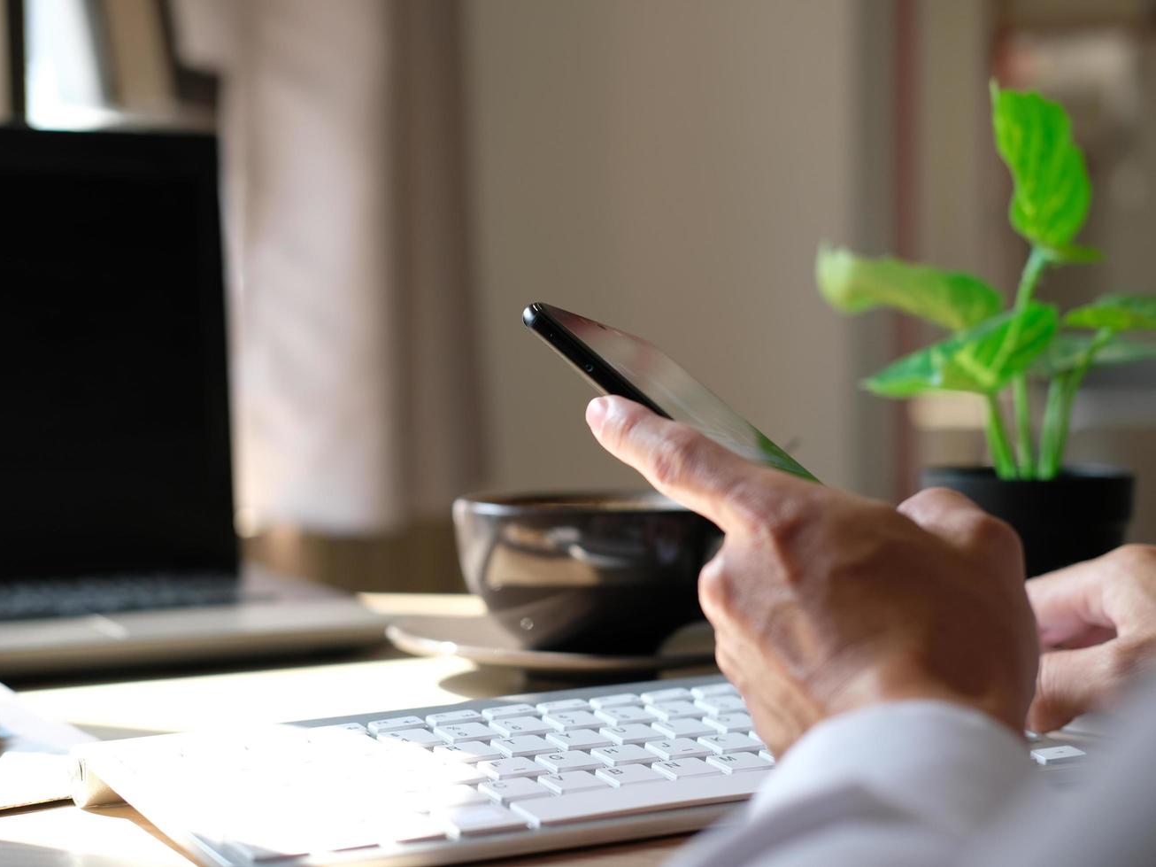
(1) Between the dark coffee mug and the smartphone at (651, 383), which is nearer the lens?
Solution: the smartphone
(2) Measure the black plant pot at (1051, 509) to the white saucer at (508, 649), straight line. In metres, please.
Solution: about 0.231 m
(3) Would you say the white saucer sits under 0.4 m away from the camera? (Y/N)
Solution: N
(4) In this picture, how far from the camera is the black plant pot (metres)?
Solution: about 0.862 m
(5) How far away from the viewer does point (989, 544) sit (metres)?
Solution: about 0.594 m
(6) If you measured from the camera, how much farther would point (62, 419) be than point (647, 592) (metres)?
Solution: about 0.299 m
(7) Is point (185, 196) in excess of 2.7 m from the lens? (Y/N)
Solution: N
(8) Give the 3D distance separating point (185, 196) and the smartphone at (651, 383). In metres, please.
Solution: about 0.552 m
